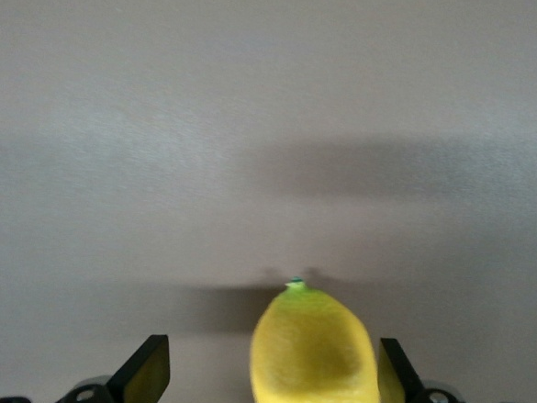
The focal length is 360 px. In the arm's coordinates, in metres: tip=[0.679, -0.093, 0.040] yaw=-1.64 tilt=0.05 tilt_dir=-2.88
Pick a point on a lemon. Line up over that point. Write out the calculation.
Lemon: at (313, 368)
Where the gripper would land: (274, 355)
Error right in the picture ≈ 0.017 m
Error up in the picture ≈ -0.001 m
Picture right, in the arm's axes = (cos(yaw), sin(yaw)) = (cos(-1.64), sin(-1.64)) = (-0.069, -0.998)
Picture up, in the arm's axes = (-sin(yaw), cos(yaw)) = (0.998, -0.069)
Move = error right · picture right + error up · picture up = 0.017 · (-0.069, -0.998) + (-0.001) · (0.998, -0.069) = (-0.002, -0.017) m
New position = tip + move = (0.679, -0.093) + (-0.002, -0.017) = (0.677, -0.110) m
Distance to move = √((-0.002)² + (-0.017)²) = 0.017 m
Already lined up (within 0.02 m)? 0.017 < 0.02, so yes
